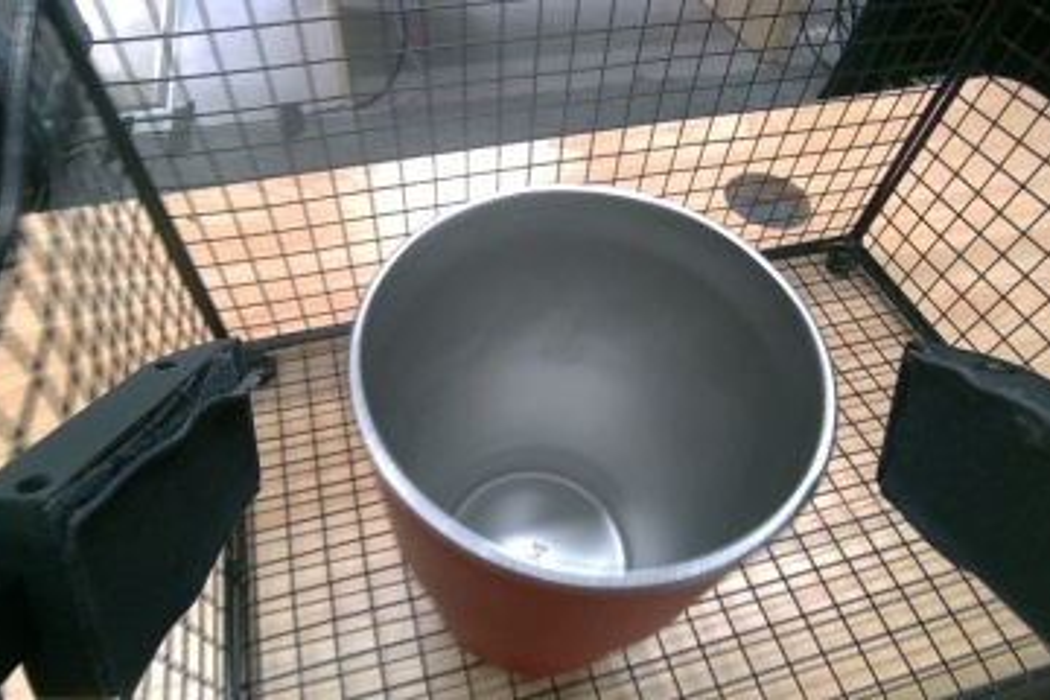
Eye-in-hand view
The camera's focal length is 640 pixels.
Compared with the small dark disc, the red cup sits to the left in the photo.
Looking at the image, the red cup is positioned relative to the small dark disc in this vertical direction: down.
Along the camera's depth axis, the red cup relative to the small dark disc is closer.
